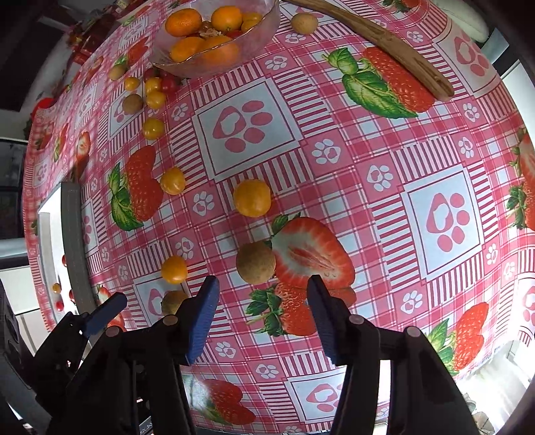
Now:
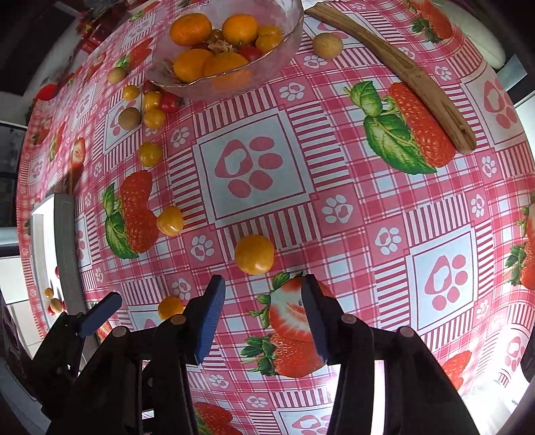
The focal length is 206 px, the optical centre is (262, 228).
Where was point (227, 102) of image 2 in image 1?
[220, 78]
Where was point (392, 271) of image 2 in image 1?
[389, 208]
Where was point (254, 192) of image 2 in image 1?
[249, 146]
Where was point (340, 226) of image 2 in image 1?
[331, 166]
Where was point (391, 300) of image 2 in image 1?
[394, 238]
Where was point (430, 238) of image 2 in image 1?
[422, 175]
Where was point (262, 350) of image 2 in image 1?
[267, 305]
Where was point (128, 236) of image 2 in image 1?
[134, 208]
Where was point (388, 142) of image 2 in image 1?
[366, 93]
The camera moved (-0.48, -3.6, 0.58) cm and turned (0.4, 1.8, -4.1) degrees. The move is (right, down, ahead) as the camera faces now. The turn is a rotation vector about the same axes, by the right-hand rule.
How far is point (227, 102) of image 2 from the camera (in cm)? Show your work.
In image 1: (220, 78)
Lens distortion: too large to triangulate
Depth by eye ≈ 14.2 cm
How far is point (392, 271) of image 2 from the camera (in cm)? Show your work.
In image 1: (389, 208)
Lens distortion: too large to triangulate
Depth by eye ≈ 11.7 cm
